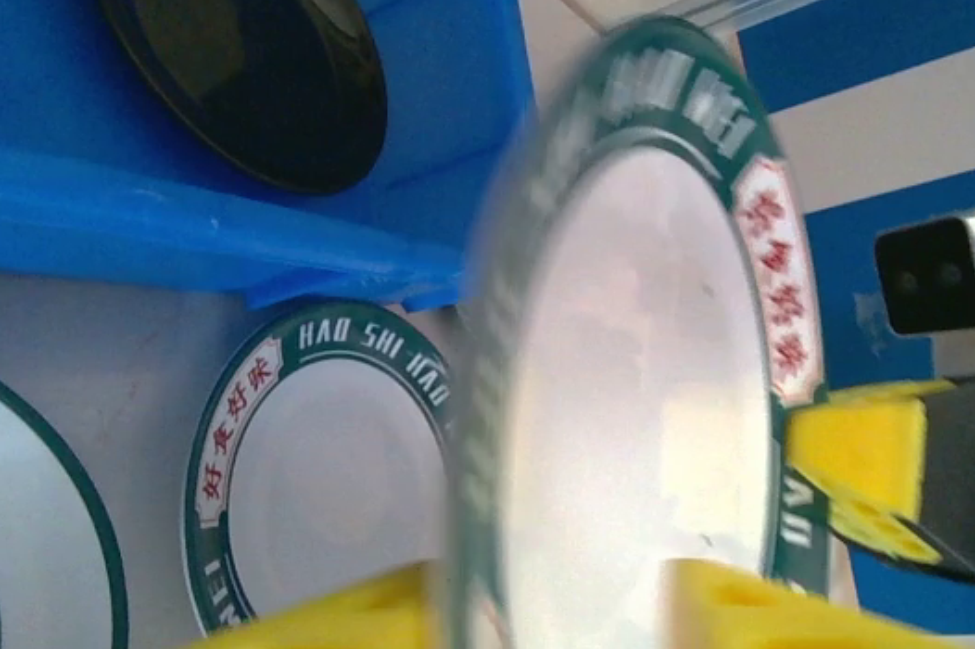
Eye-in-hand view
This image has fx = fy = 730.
How much further along its pointing direction must the tool tip go to reach the level of the lettered plate @ (314, 484) in millimetres?
Answer: Still 177 mm.
wrist cam: the blue bin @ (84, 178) above or below the jaws' center line, how far
In millimetres, please.
Answer: Nudge it 34 mm up.
Still short of the blue bin after the jaws advance 60 mm straight ahead?
Answer: Yep.
Gripper needs to go left or right to reach the lettered plate @ (314, 484)?
Answer: It's left for the lettered plate @ (314, 484).
Left/right offset of the blue bin with respect to the end effector in millimetres?
Answer: My estimate is 98 mm to the left.
